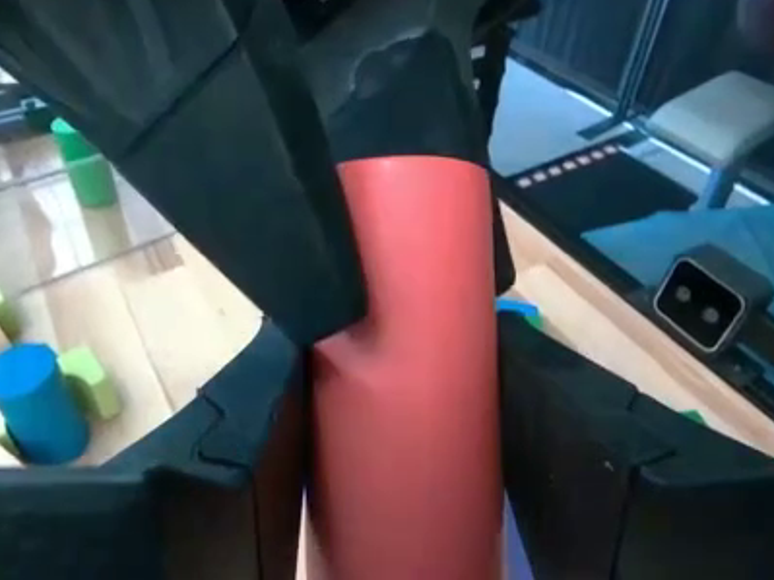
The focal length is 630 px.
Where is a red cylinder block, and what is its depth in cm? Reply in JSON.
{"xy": [402, 301], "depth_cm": 8.4}
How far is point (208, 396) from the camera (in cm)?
7.3
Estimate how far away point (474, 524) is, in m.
0.08
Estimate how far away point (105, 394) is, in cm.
31.7
